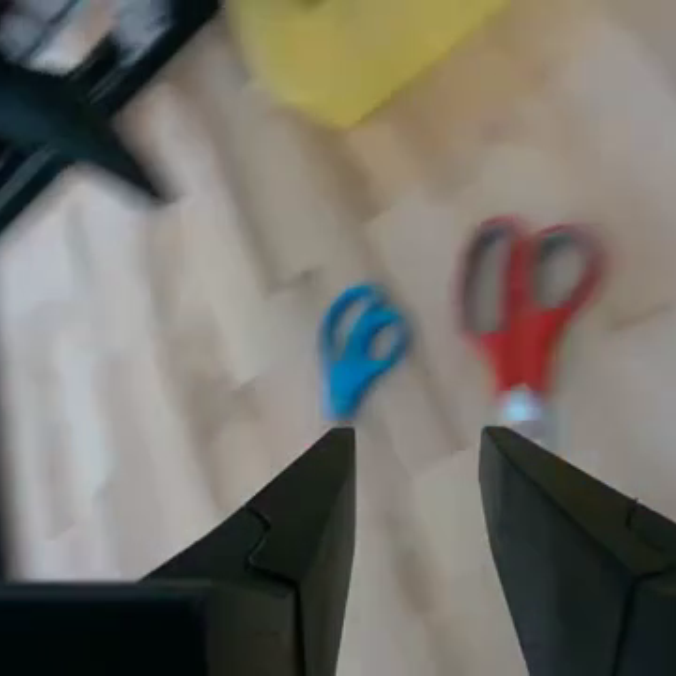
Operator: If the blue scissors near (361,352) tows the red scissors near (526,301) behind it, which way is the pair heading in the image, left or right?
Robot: left
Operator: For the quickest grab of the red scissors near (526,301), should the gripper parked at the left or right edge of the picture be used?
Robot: right
